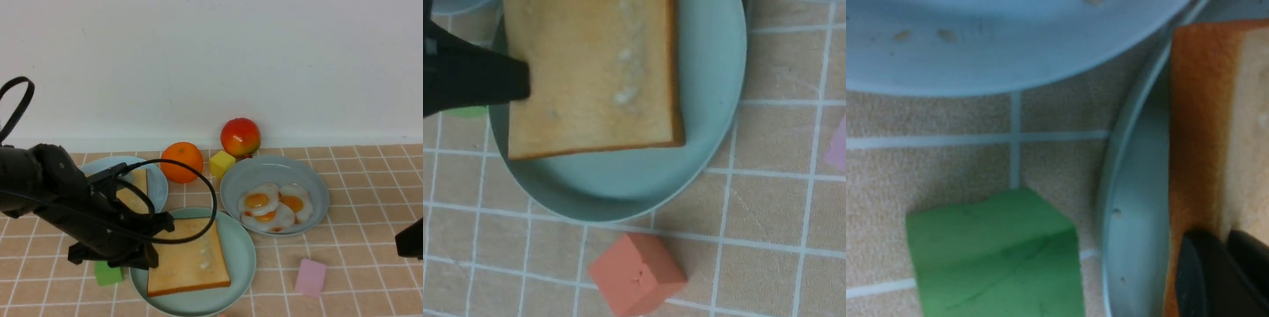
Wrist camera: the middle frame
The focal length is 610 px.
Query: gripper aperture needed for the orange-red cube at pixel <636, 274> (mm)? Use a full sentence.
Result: Side to side, the width of the orange-red cube at pixel <636, 274> is about 48mm.
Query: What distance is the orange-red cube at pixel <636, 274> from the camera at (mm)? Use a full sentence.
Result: Looking through the camera, the orange-red cube at pixel <636, 274> is about 350mm away.
